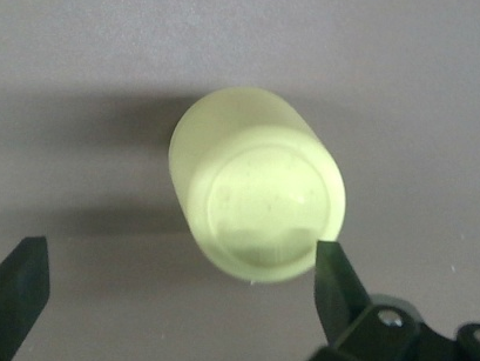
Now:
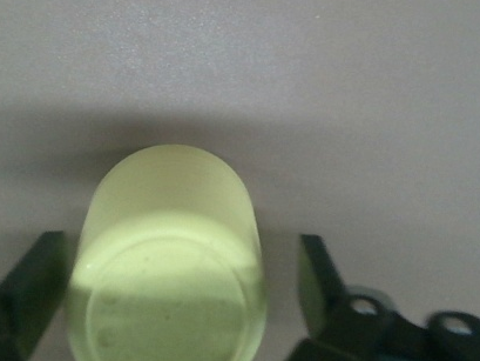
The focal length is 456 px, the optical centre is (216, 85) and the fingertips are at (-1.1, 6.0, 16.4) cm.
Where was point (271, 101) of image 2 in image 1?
[315, 40]
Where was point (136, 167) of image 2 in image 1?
[216, 104]
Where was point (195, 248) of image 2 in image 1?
[286, 150]
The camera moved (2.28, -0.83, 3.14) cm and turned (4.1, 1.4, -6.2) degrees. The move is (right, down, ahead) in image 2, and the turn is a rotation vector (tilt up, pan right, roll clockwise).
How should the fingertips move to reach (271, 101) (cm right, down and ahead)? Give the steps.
Same point in image 1: (315, 40)
Lens distortion: small
Without the rotation = (315, 40) rotated by (-4.1, -1.4, 6.2) degrees = (306, 83)
Parallax in x = 306 - 271 = 35 px
Pixels from centre = 306 - 216 = 90 px
Depth = (focal length * move right - pixels from centre * move ahead) / parallax = (456 * 2.28 - 90 * 3.14) / 35 = (1039.68 - 282.6) / 35 = 757.08 / 35 = 21.6 cm
Right of the camera = (x - centre x) * depth / focal length = (271 - 216) * 21.6 / 456 = 2.6 cm
Down from the camera = (y - centre y) * depth / focal length = (101 - 85) * 21.6 / 456 = 0.8 cm
From the fingertips = (right, down, depth) - fingertips = (2.6, 0.8, 21.6) - (-1.1, 6.0, 16.4) = (3.7, -5.2, 5.2) cm
Would closing now pinch that exact spot? no
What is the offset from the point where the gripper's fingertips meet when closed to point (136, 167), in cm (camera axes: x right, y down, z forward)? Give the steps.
Same point in image 1: (216, 104)
Lens distortion: small
Without the rotation = (216, 104) rotated by (-4.1, -1.4, 6.2) degrees = (201, 136)
Parallax in x = 201 - 136 = 65 px
Pixels from centre = 201 - 216 = -15 px
Depth = (focal length * move right - pixels from centre * move ahead) / parallax = (456 * 2.28 - (-15) * 3.14) / 65 = (1039.68 - (-47.1)) / 65 = 1086.78 / 65 = 16.7 cm
Right of the camera = (x - centre x) * depth / focal length = (136 - 216) * 16.7 / 456 = -2.9 cm
Down from the camera = (y - centre y) * depth / focal length = (167 - 85) * 16.7 / 456 = 3.0 cm
From the fingertips = (right, down, depth) - fingertips = (-2.9, 3.0, 16.7) - (-1.1, 6.0, 16.4) = (-1.8, -3.0, 0.3) cm
Would closing now pinch that exact spot? no
